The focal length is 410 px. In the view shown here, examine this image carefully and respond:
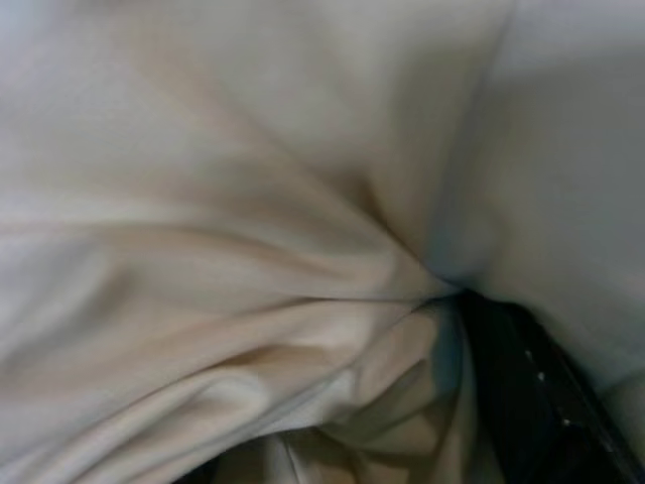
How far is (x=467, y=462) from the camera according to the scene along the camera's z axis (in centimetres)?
8.2

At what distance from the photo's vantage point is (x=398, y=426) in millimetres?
83

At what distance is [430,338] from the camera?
83 mm

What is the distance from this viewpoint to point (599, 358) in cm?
6.8

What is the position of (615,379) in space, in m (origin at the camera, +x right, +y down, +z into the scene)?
(0.047, 0.023, 0.067)

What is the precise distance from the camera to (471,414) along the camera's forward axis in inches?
3.29

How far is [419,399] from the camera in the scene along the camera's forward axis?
0.083 m

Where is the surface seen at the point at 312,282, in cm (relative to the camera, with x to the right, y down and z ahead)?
(-0.2, 0.7, 7.1)

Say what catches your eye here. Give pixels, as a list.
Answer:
- fabric (251, 252)

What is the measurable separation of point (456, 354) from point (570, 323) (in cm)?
2.3

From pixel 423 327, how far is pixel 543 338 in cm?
2.2

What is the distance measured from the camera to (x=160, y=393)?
0.062 metres

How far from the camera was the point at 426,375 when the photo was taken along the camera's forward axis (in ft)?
0.272

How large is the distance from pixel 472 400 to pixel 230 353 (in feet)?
0.166
